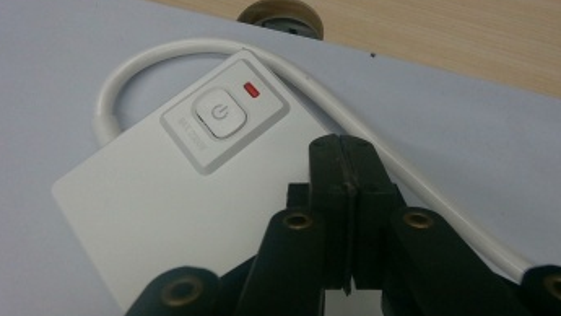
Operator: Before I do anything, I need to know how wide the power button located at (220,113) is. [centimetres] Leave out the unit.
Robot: 1.2
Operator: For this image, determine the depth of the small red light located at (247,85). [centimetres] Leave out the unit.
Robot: 12.7
